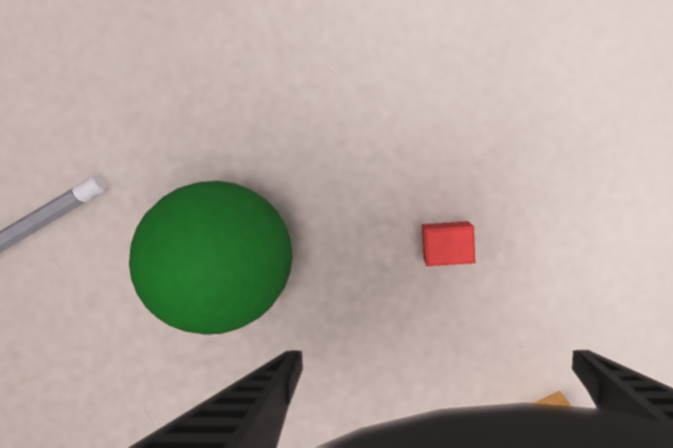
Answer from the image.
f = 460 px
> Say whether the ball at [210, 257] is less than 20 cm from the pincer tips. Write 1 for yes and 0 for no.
1
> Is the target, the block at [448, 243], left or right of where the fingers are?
right
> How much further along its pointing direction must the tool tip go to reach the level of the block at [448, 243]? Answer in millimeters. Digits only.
102
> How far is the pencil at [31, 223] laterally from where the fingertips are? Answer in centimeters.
left 18.9
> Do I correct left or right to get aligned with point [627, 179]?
right
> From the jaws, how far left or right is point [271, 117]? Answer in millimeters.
left 72
